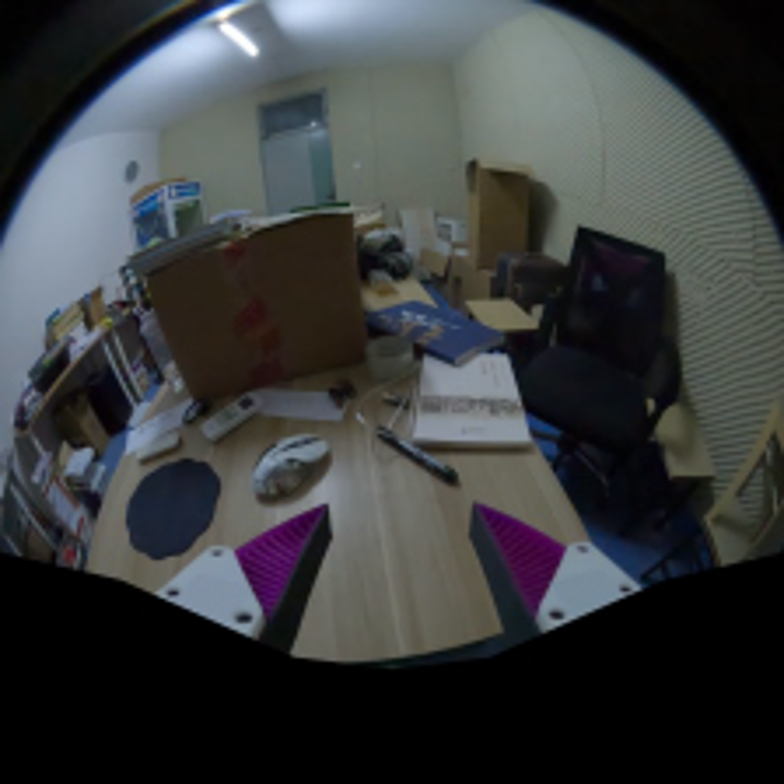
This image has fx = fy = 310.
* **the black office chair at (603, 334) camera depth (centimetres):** 105.0
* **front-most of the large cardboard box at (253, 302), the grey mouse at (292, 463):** grey mouse
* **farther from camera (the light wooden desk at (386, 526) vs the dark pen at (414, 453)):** dark pen
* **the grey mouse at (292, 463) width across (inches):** 2.5
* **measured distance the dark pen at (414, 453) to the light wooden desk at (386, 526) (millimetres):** 114
